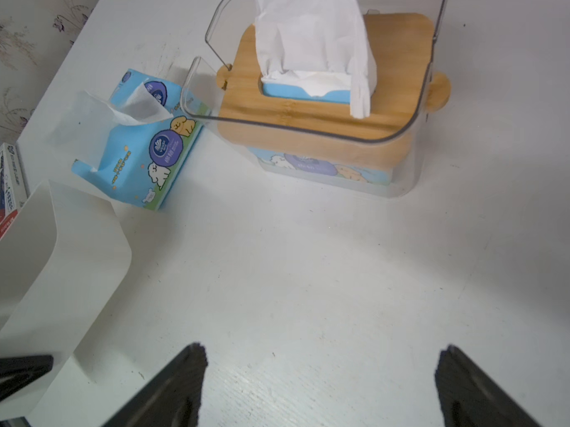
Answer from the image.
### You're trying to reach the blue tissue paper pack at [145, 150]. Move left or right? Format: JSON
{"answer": "left"}

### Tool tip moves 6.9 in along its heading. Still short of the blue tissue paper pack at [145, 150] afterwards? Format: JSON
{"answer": true}

